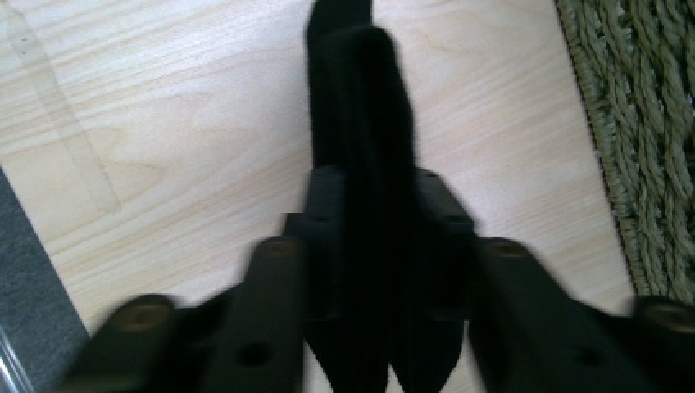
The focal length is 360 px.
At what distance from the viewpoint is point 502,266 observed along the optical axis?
71 millimetres

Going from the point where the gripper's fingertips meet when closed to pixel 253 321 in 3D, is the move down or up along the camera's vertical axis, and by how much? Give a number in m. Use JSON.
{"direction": "down", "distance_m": 0.018}

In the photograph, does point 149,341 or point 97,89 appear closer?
point 149,341

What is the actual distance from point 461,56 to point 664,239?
0.380 ft

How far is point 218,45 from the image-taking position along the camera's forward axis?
0.485 ft

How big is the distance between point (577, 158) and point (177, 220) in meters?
0.186

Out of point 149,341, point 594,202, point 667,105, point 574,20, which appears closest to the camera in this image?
point 149,341

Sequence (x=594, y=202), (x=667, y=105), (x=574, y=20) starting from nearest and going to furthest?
(x=667, y=105) < (x=574, y=20) < (x=594, y=202)

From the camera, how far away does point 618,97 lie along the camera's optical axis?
144mm

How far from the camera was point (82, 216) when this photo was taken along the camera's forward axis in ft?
0.496

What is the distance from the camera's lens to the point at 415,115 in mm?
158

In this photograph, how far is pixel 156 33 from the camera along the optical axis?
14.5 centimetres

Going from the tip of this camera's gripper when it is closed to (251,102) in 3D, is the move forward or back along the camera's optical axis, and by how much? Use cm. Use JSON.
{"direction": "forward", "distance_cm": 4.0}

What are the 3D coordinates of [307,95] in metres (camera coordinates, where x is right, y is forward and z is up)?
(-0.017, 0.153, 0.044)

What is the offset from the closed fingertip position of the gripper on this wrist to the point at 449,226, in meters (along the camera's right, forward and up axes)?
(0.013, -0.033, -0.005)

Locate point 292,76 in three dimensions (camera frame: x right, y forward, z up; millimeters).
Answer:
(-24, 152, 52)

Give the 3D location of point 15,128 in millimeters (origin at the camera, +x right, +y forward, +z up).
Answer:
(-136, 145, 28)

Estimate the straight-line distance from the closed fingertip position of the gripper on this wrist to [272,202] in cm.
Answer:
6.3

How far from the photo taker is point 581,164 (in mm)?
168

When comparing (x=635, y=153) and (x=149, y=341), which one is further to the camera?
(x=635, y=153)

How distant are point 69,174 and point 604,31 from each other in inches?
8.90

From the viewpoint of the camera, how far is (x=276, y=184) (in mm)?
157

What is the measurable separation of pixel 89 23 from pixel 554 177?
213mm

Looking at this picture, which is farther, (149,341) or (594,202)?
(594,202)

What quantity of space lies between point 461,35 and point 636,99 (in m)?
0.073

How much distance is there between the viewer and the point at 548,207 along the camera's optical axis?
0.555ft

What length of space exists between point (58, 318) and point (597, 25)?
258mm
